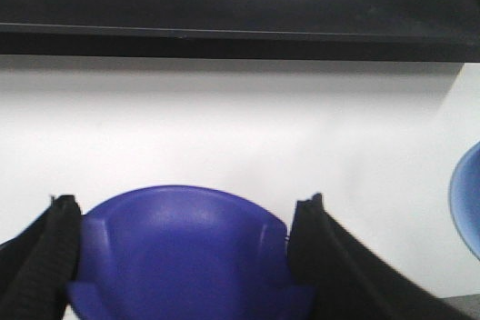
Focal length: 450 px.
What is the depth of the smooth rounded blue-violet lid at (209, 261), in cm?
11.1
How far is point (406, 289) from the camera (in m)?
0.077
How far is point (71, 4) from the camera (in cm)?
32.4
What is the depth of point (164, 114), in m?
0.420
